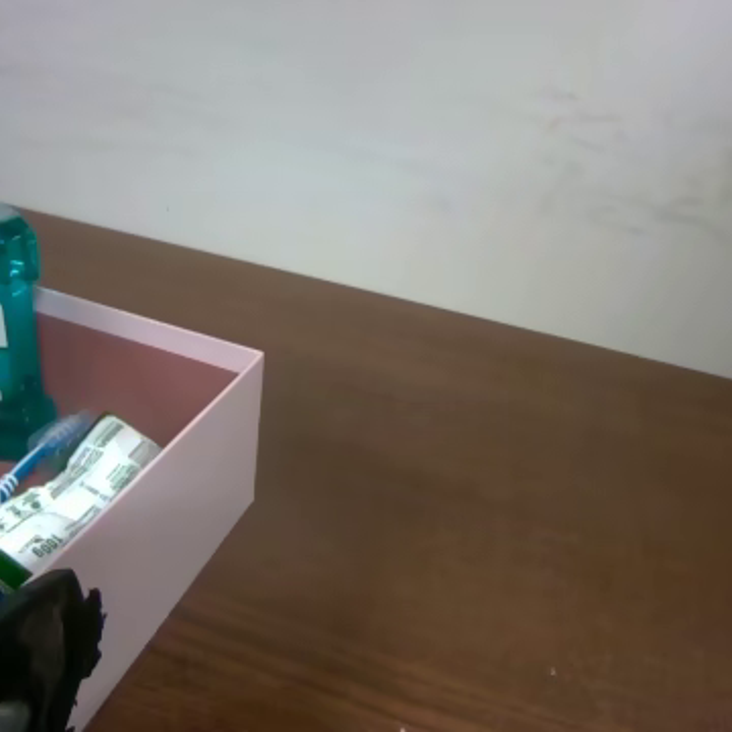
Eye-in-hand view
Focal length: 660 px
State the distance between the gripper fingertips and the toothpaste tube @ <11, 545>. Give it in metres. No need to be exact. 0.23 m.
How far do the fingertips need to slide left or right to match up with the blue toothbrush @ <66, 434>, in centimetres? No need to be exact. 18 cm left.
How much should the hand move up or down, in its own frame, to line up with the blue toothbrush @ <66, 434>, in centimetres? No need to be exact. You'd move 10 cm down.
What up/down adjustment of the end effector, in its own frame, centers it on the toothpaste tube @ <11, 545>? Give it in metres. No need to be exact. You'd move 0.10 m down.
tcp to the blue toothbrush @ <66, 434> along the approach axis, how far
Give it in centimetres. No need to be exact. Around 22 cm to go.
